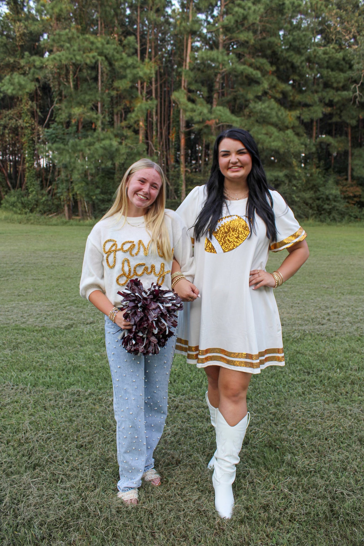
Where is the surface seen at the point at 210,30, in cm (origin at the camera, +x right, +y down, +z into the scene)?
(125, -1052, 1878)

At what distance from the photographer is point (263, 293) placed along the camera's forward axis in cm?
198

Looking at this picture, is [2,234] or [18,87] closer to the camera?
[2,234]

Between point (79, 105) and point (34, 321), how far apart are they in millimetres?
17773

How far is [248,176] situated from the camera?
6.56 ft

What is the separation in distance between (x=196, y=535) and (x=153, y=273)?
1.10 metres

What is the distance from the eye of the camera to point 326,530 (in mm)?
1815

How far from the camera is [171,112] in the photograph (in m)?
22.8

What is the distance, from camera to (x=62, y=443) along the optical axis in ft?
7.98

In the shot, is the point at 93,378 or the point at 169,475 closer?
the point at 169,475

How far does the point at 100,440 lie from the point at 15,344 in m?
1.96

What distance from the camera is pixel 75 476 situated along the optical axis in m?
2.15

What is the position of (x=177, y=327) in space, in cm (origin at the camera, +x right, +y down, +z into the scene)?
(-2, 27, 216)

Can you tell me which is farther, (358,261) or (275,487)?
(358,261)

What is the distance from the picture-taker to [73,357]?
375cm

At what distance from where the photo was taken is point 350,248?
11.8 metres

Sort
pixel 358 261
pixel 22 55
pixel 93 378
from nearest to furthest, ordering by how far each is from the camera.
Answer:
pixel 93 378, pixel 358 261, pixel 22 55

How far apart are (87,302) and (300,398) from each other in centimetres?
356

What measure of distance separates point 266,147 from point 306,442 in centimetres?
1744

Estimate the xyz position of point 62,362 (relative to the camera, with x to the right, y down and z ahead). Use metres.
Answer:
(-1.00, 0.74, 3.62)

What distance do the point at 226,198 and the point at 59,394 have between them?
191 centimetres

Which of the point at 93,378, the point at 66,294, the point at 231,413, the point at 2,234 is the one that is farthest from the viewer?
the point at 2,234

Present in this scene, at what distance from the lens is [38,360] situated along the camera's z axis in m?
3.65
